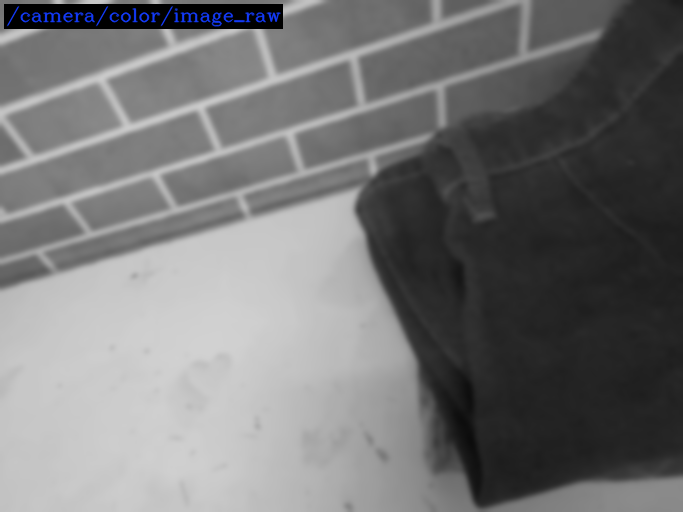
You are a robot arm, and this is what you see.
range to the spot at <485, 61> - 41.3 cm
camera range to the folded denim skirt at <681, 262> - 21.7 cm
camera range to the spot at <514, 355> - 20.8 cm
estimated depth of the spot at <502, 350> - 21.0 cm
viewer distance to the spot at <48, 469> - 29.7 cm
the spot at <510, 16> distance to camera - 39.4 cm
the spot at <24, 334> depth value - 39.9 cm
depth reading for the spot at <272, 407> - 29.6 cm
